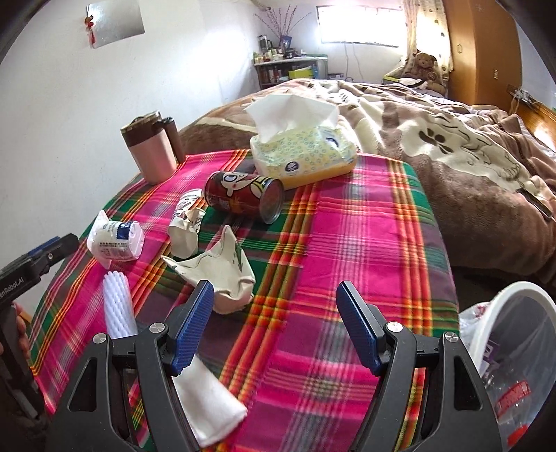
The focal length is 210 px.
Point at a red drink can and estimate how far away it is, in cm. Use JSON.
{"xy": [255, 196], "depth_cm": 21.0}
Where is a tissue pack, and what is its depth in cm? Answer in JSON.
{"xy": [300, 146], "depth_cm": 25.4}
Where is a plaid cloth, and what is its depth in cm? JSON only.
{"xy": [365, 226], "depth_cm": 21.2}
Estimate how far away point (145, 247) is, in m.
0.245
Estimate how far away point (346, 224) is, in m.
0.218
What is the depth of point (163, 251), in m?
0.235
